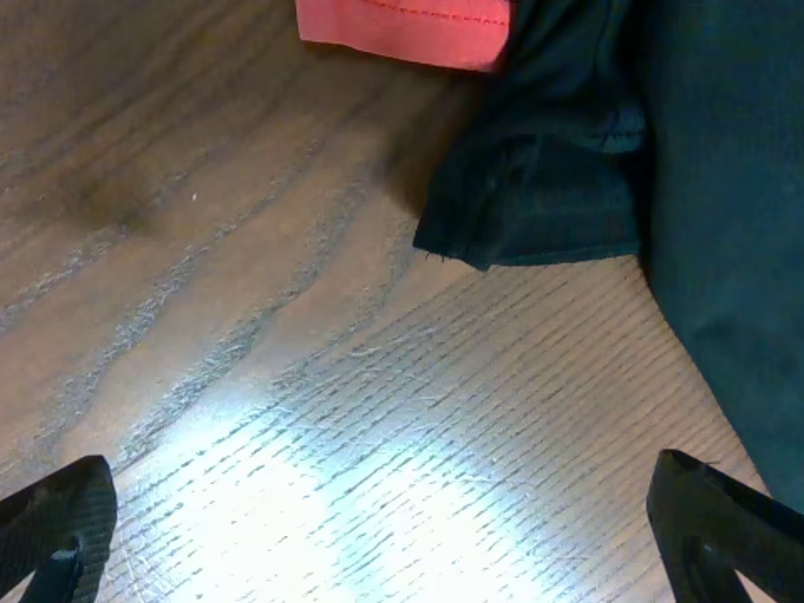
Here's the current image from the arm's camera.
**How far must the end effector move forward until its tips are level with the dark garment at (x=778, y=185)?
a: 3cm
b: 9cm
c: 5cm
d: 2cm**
b

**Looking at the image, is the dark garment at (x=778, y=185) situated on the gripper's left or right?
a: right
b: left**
a

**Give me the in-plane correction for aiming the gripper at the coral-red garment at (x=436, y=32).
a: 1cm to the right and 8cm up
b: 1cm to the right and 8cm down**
a

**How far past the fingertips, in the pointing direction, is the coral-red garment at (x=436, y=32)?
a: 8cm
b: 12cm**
a

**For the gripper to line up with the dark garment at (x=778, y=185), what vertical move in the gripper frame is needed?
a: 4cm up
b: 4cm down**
a

